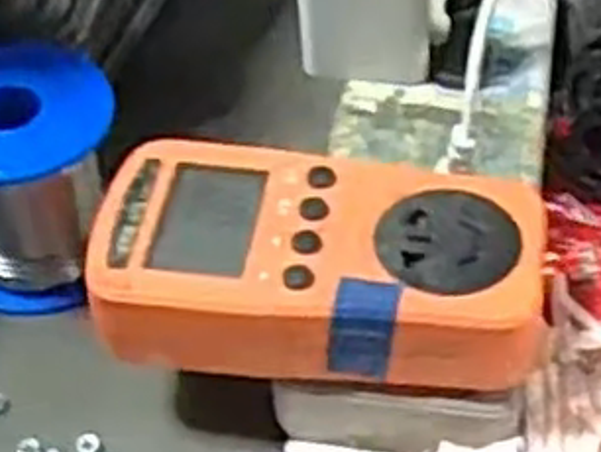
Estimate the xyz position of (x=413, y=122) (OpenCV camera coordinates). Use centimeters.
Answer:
(4.1, -3.8, 46.6)

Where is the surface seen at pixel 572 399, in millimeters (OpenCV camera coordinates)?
(83, 53, 381)

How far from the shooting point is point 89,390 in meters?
0.421

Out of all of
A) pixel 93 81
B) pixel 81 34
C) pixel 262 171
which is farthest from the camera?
pixel 81 34

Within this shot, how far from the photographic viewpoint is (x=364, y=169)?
391mm

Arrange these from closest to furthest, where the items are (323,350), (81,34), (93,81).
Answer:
(323,350), (93,81), (81,34)

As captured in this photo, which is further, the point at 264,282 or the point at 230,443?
the point at 230,443

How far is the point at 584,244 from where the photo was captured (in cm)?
42.3

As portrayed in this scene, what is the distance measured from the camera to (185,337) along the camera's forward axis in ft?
1.198

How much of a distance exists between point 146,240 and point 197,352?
3.6 cm

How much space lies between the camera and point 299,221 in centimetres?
37.6

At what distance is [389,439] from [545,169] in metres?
0.126

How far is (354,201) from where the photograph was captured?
381 millimetres

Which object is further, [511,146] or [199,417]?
[511,146]

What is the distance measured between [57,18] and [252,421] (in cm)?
17.7

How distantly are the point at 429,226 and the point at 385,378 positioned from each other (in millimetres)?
47

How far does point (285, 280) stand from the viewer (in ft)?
1.179

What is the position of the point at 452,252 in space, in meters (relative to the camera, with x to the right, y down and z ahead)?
(0.044, 0.008, 0.365)

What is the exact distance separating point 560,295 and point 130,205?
0.449ft

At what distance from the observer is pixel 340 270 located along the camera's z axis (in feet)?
1.183

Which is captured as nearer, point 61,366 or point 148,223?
point 148,223

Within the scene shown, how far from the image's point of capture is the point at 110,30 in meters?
0.533
